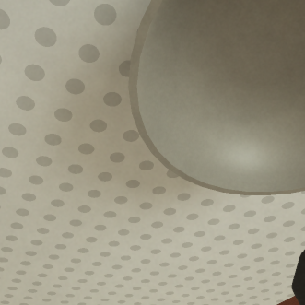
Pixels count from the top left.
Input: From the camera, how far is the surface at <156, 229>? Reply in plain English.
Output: Maybe 26.3 cm.
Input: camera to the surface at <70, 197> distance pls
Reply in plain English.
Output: Looks like 22.3 cm.
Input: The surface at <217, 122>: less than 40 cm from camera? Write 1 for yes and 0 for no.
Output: 1
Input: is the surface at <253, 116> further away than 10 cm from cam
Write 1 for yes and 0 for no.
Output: 1
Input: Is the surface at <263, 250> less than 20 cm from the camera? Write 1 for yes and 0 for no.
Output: 0
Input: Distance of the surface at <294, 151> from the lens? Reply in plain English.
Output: Maybe 17.3 cm.
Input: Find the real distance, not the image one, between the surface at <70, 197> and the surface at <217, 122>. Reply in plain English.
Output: Straight line: 11.5 cm.
